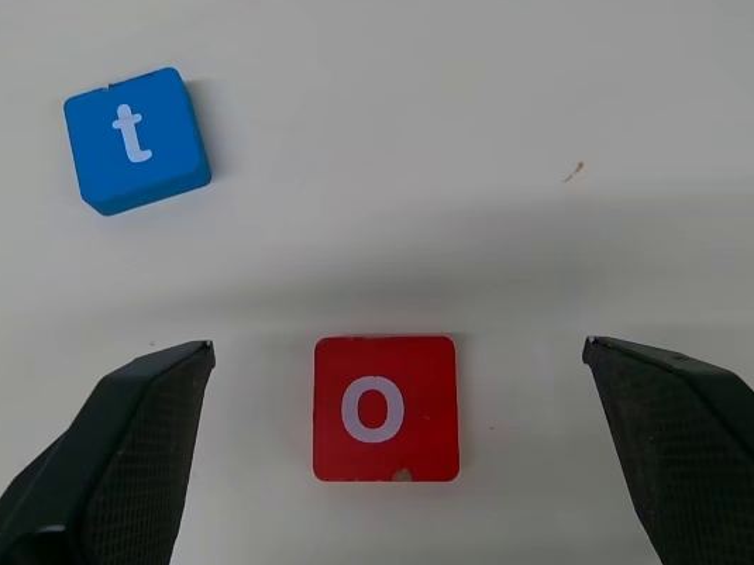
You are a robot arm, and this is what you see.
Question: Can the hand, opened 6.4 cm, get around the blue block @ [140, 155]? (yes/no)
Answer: yes

